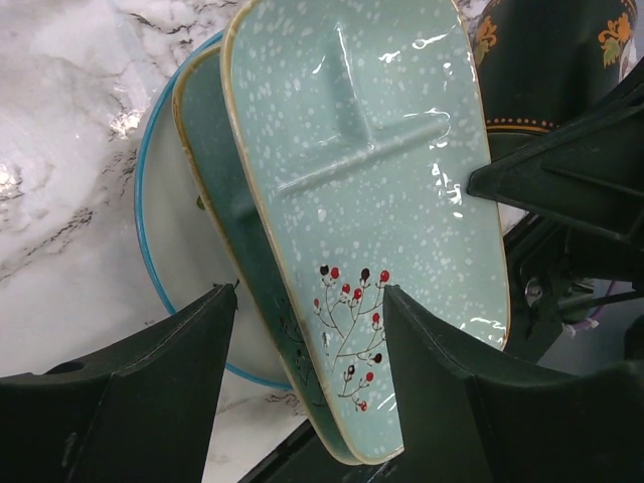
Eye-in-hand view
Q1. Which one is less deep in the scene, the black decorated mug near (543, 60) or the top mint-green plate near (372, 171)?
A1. the top mint-green plate

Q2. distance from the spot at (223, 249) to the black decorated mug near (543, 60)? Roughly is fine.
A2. 22 centimeters

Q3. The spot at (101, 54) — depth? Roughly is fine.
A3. 18 centimeters

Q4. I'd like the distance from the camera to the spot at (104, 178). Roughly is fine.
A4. 18 centimeters

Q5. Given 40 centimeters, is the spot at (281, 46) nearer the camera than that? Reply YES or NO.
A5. YES

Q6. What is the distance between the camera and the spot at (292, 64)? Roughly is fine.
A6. 16 centimeters

